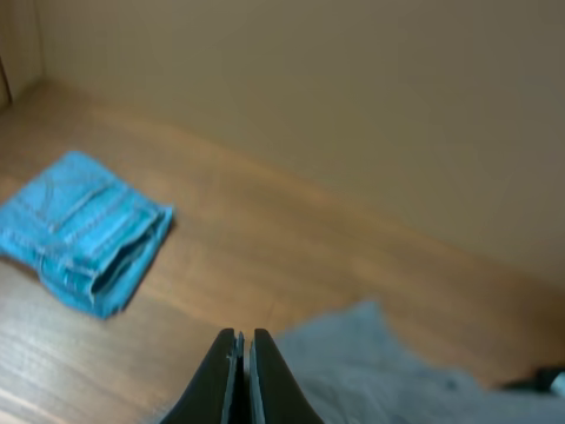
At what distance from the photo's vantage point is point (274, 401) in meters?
0.060

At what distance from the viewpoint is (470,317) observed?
783 mm

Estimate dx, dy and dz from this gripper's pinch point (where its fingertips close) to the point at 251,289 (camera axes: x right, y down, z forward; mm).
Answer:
(-46, 100, 567)

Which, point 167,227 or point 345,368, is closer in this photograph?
point 345,368

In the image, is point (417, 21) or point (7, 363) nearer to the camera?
point (7, 363)

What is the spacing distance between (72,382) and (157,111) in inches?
21.53

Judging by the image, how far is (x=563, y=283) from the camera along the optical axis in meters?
0.898

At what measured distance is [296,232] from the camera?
0.767 metres

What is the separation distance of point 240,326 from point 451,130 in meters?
0.487

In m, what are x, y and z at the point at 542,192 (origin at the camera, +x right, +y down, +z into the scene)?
(0.468, -0.035, 0.732)

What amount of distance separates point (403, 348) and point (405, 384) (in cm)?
7.8

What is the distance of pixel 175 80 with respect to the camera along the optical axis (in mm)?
734

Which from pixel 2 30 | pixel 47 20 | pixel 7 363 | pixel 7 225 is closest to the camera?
pixel 7 363

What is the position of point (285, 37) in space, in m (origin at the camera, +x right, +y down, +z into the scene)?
(0.003, -0.285, 0.624)

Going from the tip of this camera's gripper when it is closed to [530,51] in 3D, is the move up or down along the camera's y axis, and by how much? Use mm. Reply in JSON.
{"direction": "up", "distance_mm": 259}

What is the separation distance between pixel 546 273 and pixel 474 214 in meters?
0.243

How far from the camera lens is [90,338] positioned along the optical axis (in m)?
0.527

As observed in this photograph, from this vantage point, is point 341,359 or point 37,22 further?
point 37,22

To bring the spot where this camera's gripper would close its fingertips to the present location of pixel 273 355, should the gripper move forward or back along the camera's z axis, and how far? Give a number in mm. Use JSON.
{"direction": "back", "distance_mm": 17}

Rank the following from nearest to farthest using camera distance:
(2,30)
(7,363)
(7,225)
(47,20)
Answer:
(7,363), (7,225), (2,30), (47,20)

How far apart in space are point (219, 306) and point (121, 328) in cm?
15.5

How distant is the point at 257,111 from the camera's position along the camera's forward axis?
0.745m

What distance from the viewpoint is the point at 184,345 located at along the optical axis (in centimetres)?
56.7

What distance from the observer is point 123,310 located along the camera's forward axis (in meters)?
0.566

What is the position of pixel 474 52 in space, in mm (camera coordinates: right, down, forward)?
(278, -232, 580)

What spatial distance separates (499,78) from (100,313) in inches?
27.33

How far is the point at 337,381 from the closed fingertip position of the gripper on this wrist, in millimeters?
532
